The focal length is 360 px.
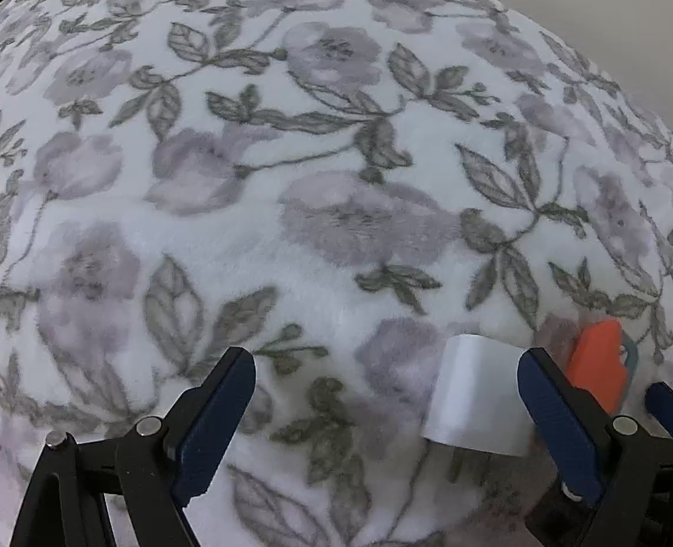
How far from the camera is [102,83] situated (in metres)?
0.17

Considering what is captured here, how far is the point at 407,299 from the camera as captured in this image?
153 mm

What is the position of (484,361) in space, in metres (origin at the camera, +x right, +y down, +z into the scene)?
(0.053, 0.033, 0.122)

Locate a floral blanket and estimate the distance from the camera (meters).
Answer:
[327, 178], 0.166 meters

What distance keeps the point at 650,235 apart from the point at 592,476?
0.721 ft

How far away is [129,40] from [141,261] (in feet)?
0.57

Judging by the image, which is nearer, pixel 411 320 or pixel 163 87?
pixel 411 320

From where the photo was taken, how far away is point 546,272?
16.5 centimetres

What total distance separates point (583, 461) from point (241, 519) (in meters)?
0.12

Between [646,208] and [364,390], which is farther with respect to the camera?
[646,208]

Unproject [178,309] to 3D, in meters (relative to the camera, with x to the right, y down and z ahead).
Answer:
(-0.066, 0.015, 0.140)

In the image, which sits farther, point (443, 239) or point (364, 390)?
point (443, 239)

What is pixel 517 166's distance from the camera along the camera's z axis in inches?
7.22

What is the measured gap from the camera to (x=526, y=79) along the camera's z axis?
213mm

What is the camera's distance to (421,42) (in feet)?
0.69

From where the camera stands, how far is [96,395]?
123 millimetres

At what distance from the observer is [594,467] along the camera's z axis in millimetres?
58

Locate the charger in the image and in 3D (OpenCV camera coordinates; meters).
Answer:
(474, 402), at (0.048, 0.047, 0.118)
